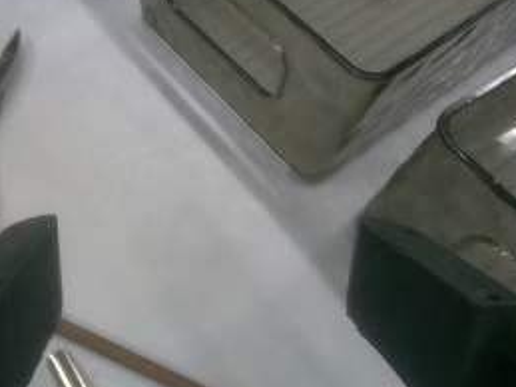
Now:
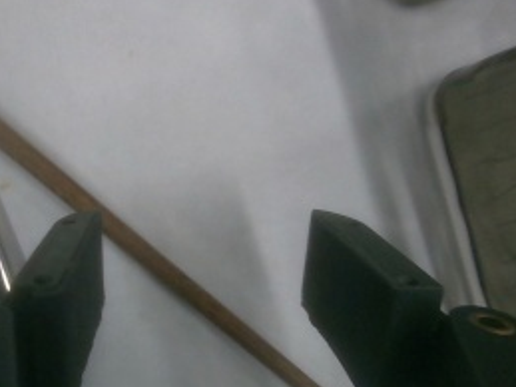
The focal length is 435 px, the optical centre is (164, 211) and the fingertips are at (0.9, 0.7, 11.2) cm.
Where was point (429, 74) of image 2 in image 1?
[347, 217]
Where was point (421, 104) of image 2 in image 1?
[350, 234]
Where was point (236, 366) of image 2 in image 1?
out of view
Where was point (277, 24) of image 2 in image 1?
[239, 219]
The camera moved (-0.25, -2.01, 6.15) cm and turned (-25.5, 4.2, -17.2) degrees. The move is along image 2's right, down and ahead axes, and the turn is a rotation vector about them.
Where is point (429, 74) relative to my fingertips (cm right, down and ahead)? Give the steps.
Match in image 1: (347, 217)
Lens distortion: small
With the camera's turn undone = (347, 217) rotated by (25.5, -4.2, 17.2) degrees = (341, 71)
Shift in x = 341 - 429 = -88 px
Pixels from centre = 341 - 164 = 177 px
Depth = (focal length · move right - pixels from centre · move ahead) / shift = (435 · (-0.25) - 177 · 6.15) / (-88) = (-108.75 - 1088.55) / (-88) = -1197.3 / (-88) = 13.6 cm
Right of the camera = (x - centre x) · depth / focal length = (429 - 164) · 13.6 / 435 = 8.3 cm
Down from the camera = (y - centre y) · depth / focal length = (74 - 211) · 13.6 / 435 = -4.3 cm
Offset = (right, down, depth) - fingertips = (8.3, -4.3, 13.6) - (0.9, 0.7, 11.2) = (7.4, -5.0, 2.4) cm
Between the fingers? no
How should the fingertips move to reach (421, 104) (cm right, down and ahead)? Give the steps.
Match in image 1: (350, 234)
Lens distortion: small
With the camera's turn undone = (350, 234) rotated by (25.5, -4.2, 17.2) degrees = (336, 90)
Shift in x = 336 - 421 = -85 px
Pixels from centre = 336 - 164 = 172 px
Depth = (focal length · move right - pixels from centre · move ahead) / shift = (435 · (-0.25) - 172 · 6.15) / (-85) = (-108.75 - 1057.8) / (-85) = -1166.55 / (-85) = 13.7 cm
Right of the camera = (x - centre x) · depth / focal length = (421 - 164) · 13.7 / 435 = 8.1 cm
Down from the camera = (y - centre y) · depth / focal length = (104 - 211) · 13.7 / 435 = -3.4 cm
Offset = (right, down, depth) - fingertips = (8.1, -3.4, 13.7) - (0.9, 0.7, 11.2) = (7.2, -4.1, 2.5) cm
Between the fingers? no
